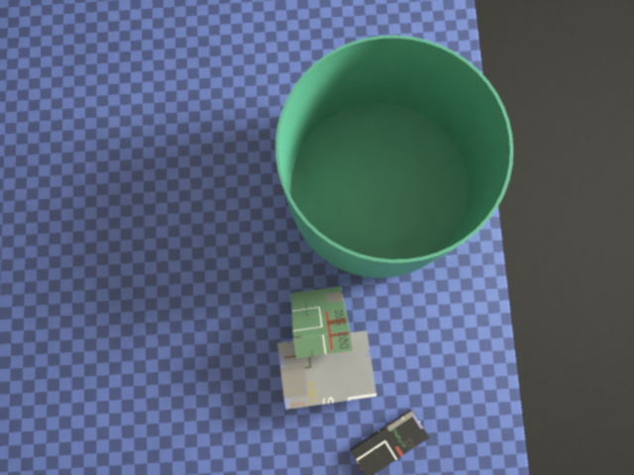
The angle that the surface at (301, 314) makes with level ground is 54°.
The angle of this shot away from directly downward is 10°.
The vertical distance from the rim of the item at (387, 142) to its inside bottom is 14.4 centimeters.
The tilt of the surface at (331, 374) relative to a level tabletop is 0°.
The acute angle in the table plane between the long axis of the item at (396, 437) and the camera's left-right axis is 32°.
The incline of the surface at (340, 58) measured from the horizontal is 90°.
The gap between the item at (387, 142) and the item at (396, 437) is 13.9 centimeters.
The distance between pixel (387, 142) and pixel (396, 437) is 31.7 centimeters.
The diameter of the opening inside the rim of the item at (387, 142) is 20.1 centimeters.
